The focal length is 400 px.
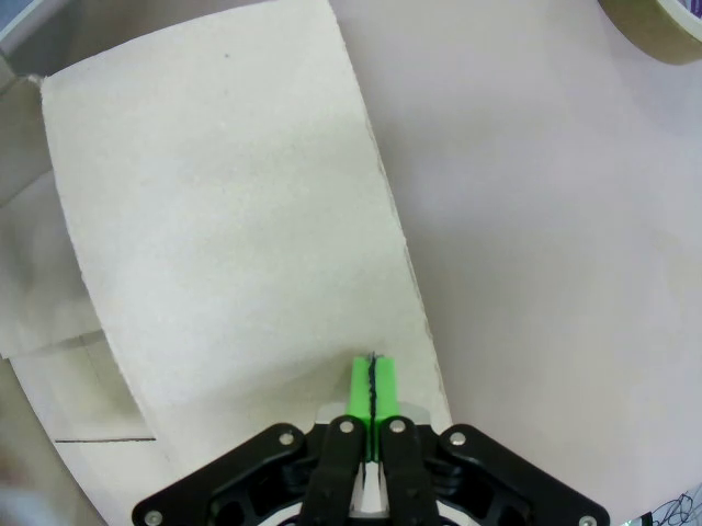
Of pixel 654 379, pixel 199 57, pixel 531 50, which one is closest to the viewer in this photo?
pixel 199 57

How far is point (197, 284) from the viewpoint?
0.13 metres

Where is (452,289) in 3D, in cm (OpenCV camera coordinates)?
(5.5, 1.0, 22.2)

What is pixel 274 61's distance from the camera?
0.13m

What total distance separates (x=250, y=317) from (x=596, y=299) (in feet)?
0.67

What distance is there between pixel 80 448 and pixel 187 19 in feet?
1.18

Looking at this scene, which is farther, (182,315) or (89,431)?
(89,431)

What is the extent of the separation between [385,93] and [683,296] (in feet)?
0.80

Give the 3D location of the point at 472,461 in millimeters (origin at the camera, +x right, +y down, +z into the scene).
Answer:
(29, 48, 89)

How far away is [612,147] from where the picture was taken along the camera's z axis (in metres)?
0.20

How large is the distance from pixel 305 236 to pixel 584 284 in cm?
17.7

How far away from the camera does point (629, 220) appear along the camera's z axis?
20.4 centimetres

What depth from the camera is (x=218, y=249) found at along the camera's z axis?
12.8cm

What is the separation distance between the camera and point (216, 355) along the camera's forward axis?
0.14 metres

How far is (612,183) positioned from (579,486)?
0.23 metres

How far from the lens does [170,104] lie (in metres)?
0.12

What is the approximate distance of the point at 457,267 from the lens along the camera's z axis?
0.22 metres

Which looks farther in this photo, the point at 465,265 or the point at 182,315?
the point at 465,265

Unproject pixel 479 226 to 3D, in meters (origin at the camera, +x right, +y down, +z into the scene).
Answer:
(0.069, -0.025, 0.213)

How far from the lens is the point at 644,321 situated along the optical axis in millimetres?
218

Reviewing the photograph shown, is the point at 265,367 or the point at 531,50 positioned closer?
the point at 265,367

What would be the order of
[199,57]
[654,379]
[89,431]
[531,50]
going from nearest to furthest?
[199,57] → [531,50] → [654,379] → [89,431]

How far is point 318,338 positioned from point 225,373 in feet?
0.12
